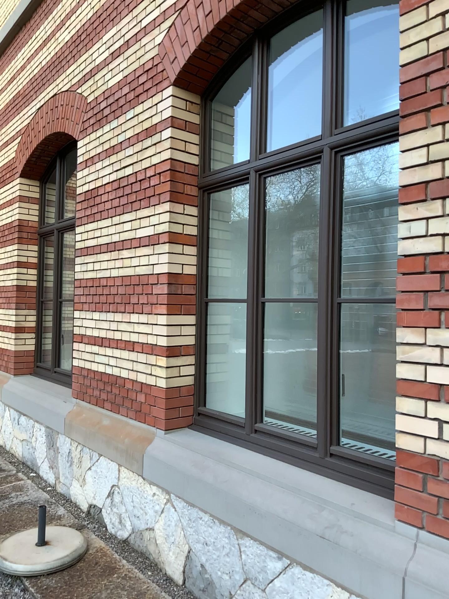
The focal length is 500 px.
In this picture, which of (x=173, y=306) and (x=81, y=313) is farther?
(x=81, y=313)

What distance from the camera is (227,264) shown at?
3.76 m

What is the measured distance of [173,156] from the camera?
11.2ft

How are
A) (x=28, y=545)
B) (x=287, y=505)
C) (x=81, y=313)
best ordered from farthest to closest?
(x=81, y=313) → (x=28, y=545) → (x=287, y=505)

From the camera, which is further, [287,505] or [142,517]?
[142,517]

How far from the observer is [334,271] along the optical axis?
102 inches

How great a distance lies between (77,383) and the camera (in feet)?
14.8

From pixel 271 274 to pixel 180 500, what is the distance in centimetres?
156

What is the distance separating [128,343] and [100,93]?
2.21 meters

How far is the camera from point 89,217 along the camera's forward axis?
176 inches

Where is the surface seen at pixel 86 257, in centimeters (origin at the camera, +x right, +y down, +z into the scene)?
(-124, -32, 449)

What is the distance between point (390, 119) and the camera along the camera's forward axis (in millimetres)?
2303

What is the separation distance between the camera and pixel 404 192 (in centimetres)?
201

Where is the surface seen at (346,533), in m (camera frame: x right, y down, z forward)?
(0.51, 1.00, 2.07)

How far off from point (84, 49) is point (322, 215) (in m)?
3.27

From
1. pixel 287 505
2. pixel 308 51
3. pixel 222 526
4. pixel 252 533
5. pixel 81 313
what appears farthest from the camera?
pixel 81 313

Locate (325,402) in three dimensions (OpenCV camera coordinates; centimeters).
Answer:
(52, 57, 256)

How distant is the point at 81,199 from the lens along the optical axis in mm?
4699

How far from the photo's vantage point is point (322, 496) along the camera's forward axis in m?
2.28

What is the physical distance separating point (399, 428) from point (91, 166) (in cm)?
354

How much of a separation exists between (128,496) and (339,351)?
1.87 metres

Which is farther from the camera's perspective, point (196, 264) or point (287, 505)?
point (196, 264)

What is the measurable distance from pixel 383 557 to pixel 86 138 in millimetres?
4069
